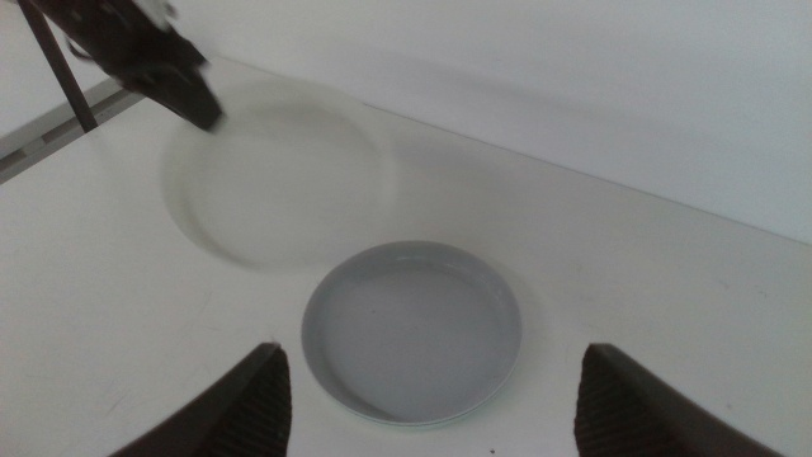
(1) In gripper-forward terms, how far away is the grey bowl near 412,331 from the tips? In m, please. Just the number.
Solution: 0.346
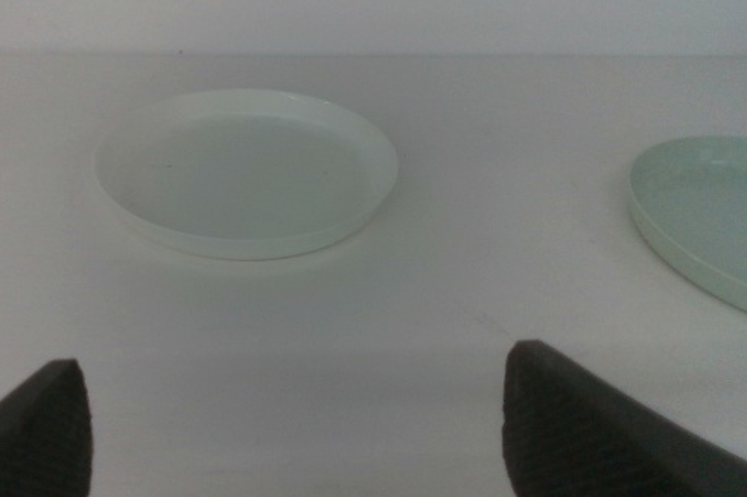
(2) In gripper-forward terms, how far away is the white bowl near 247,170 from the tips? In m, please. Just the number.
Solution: 0.322
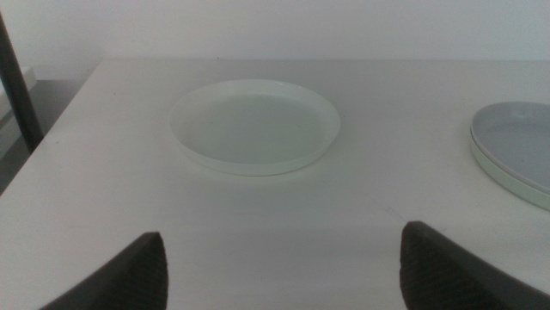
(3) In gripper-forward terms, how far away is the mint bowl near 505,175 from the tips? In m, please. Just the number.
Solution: 0.229
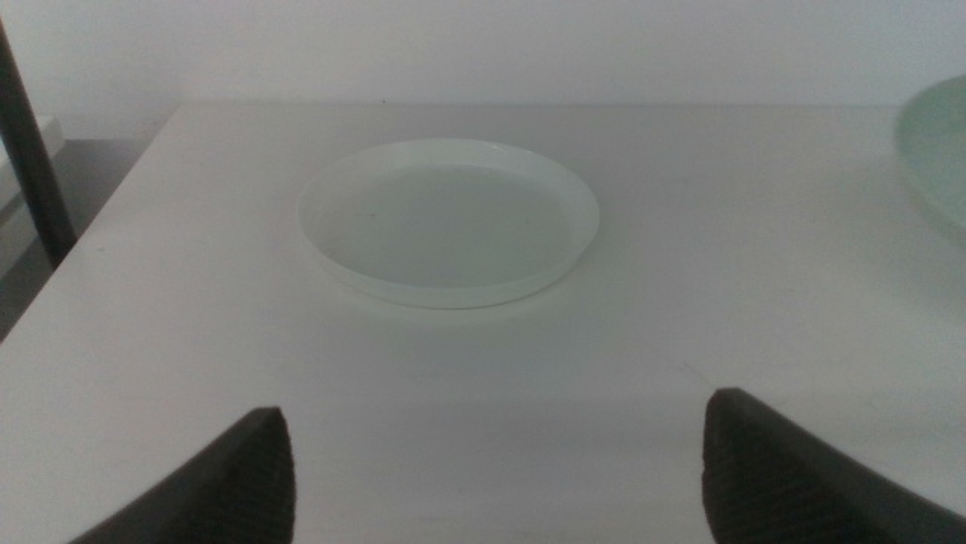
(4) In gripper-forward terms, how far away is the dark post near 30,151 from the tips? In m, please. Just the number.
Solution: 0.271
